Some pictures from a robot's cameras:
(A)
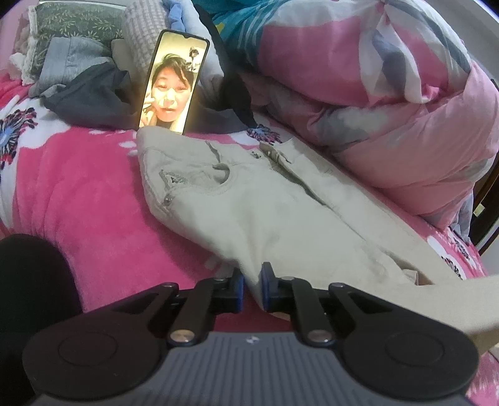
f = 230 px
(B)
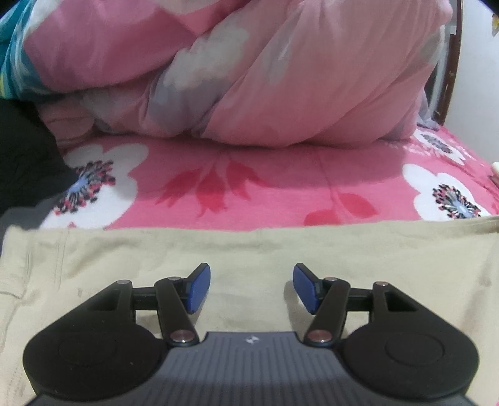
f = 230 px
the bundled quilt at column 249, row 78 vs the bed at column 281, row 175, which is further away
The bed.
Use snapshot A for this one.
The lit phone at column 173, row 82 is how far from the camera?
~280 millimeters.
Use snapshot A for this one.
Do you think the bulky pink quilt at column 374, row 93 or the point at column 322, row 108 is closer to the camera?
The bulky pink quilt at column 374, row 93.
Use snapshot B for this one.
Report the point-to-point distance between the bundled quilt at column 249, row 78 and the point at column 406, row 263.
~240 millimeters.
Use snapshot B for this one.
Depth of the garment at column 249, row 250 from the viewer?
~187 millimeters.
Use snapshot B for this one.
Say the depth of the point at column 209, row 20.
~180 millimeters.
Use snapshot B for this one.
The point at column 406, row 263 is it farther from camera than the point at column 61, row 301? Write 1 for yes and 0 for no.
1
